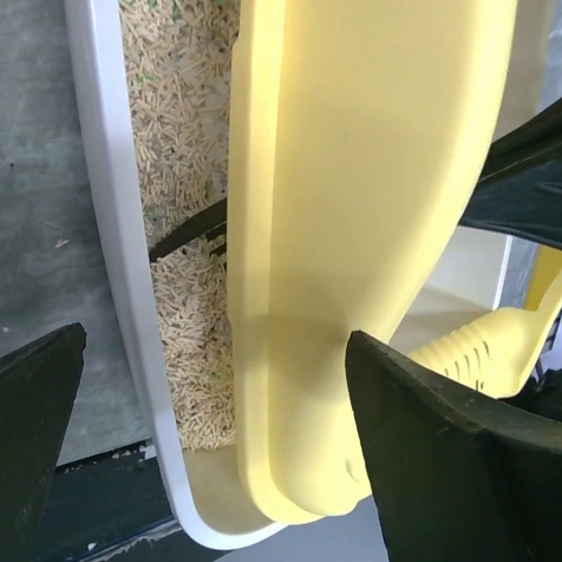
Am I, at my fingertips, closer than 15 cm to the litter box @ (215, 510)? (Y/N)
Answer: Y.
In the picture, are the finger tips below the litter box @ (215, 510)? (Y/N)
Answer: N.
